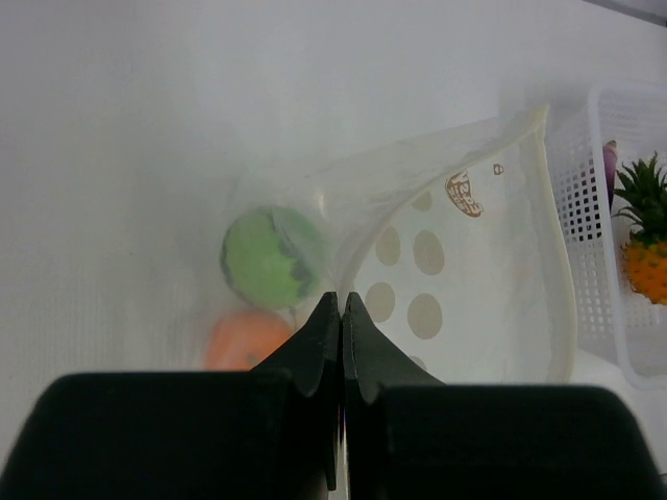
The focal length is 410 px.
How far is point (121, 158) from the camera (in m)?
0.37
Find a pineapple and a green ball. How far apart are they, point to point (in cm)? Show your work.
Pineapple: pixel (644, 186), depth ~ 54.1 cm
Green ball: pixel (272, 255), depth ~ 39.5 cm
Offset across the image ~ 48.3 cm
Depth offset = 54.1 - 39.5 = 14.6 cm
Straight-line distance = sqrt(offset across the image**2 + depth offset**2) = sqrt(48.3**2 + 14.6**2) = 50.5 cm
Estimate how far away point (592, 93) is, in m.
0.45
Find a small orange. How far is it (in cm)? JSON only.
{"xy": [246, 335], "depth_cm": 38.6}
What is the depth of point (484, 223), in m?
0.52
